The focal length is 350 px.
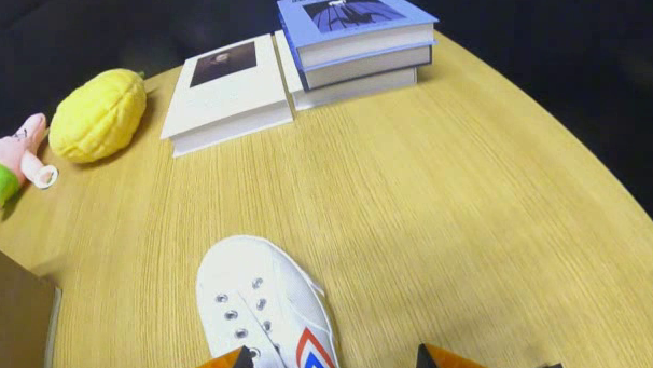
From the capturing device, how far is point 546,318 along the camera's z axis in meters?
0.194

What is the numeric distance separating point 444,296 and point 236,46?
1.790 ft

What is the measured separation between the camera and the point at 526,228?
0.824 ft

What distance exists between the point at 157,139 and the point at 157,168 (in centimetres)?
7.7

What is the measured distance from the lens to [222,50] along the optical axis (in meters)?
0.563

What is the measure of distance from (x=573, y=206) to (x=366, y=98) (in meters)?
0.276

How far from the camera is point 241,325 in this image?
19.9cm

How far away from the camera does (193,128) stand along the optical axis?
388 mm

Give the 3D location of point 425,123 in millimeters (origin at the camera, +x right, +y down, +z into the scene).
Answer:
(107, -76, 370)

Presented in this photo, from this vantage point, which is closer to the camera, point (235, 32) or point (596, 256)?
point (596, 256)

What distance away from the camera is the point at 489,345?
7.58 inches

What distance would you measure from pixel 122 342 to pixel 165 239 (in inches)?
4.90

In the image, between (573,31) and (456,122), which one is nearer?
(456,122)

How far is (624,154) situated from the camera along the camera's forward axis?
0.593 meters

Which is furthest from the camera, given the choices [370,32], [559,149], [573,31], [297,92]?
[573,31]

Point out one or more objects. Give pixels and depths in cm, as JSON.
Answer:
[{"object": "worktop", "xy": [455, 205], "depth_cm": 28.4}, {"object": "white canvas shoe", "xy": [281, 345], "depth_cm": 18.5}]

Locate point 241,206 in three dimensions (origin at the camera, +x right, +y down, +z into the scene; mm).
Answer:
(-81, 24, 332)

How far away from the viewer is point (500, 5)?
2.226 feet
